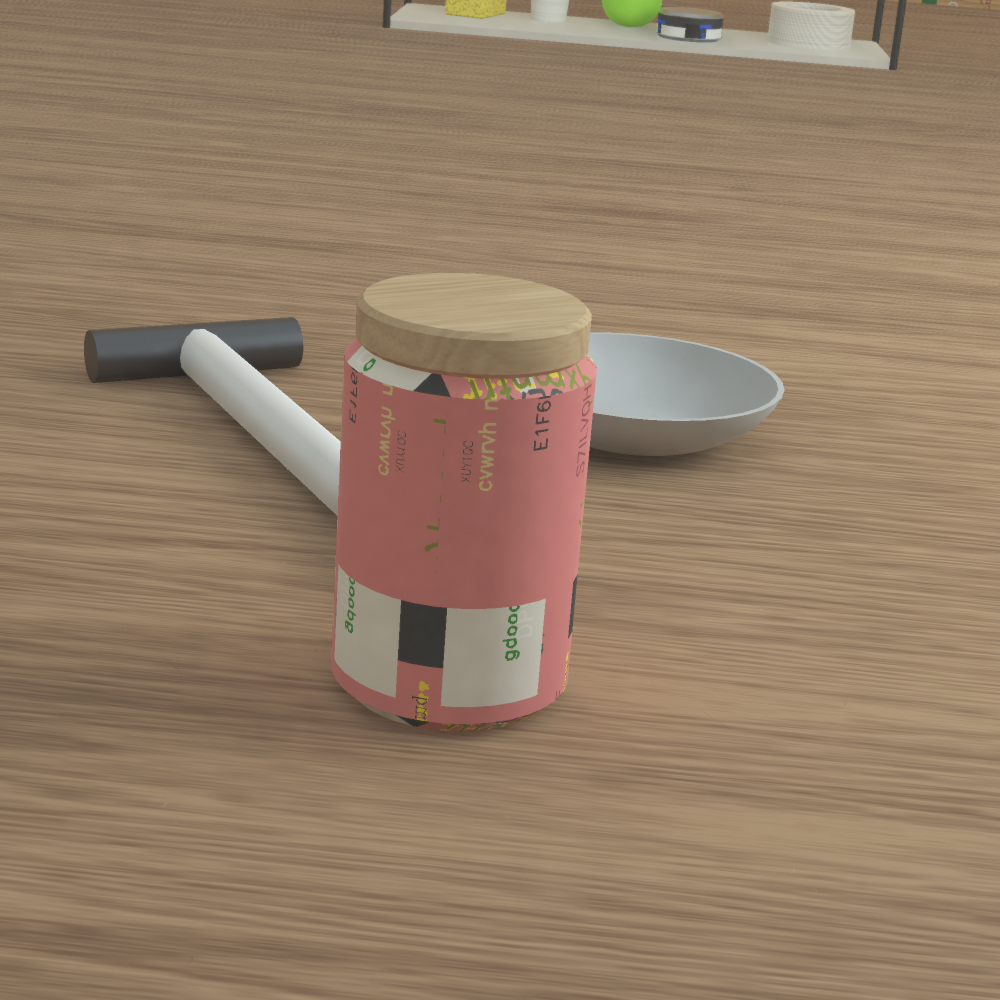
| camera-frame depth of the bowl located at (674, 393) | 37.8 inches. |
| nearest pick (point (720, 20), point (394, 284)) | Point (394, 284). |
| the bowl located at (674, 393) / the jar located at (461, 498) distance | 15.6 inches. |
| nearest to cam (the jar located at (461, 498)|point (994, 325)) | The jar located at (461, 498). |
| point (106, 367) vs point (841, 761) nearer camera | Point (841, 761). |
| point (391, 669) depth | 24.0 inches. |
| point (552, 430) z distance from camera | 23.1 inches. |
